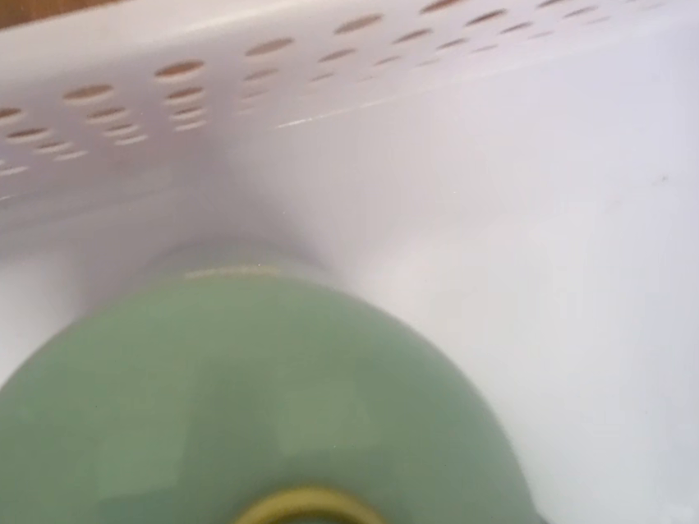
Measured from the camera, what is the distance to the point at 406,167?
0.527 feet

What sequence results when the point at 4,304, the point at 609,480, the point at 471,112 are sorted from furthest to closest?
the point at 609,480, the point at 471,112, the point at 4,304

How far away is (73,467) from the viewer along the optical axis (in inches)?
2.41

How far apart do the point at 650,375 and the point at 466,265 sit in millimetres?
63

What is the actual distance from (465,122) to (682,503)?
0.123 m

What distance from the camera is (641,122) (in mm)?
176

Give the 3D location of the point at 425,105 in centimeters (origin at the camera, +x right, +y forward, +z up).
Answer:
(2.0, 16.0, 4.2)

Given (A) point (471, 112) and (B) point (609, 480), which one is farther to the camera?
(B) point (609, 480)

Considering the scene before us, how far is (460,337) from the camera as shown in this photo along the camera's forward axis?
0.171 meters

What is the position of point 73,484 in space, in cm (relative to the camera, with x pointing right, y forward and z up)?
(-3.2, 6.1, -2.4)

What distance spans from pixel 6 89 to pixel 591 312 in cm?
16.4

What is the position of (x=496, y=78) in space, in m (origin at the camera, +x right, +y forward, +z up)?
(0.040, 0.164, 0.050)

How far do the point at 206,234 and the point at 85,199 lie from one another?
0.035 metres

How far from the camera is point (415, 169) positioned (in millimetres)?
161

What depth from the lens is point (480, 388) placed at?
174 mm

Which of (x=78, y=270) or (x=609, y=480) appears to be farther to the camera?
(x=609, y=480)

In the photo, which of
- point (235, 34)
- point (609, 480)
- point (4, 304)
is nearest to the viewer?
point (235, 34)

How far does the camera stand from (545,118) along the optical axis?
0.169 m

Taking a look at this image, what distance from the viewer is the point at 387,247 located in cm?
16.2

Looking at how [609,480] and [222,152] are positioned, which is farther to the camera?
[609,480]

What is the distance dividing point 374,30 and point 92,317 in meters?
0.065

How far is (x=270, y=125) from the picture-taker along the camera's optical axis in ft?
0.486
